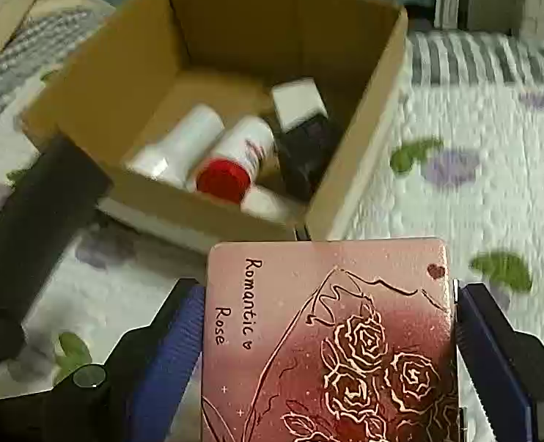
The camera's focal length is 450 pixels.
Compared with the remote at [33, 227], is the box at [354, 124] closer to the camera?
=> no
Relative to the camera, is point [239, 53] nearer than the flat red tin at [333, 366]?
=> no
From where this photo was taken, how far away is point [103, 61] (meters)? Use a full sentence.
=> The distance from the camera to point [103, 61] is 0.334 metres.
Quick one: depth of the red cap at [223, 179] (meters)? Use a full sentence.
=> The picture puts the red cap at [223, 179] at a depth of 0.295 metres.
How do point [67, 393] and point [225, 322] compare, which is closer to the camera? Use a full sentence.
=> Point [67, 393] and point [225, 322] differ in depth, and the closer of them is point [67, 393].
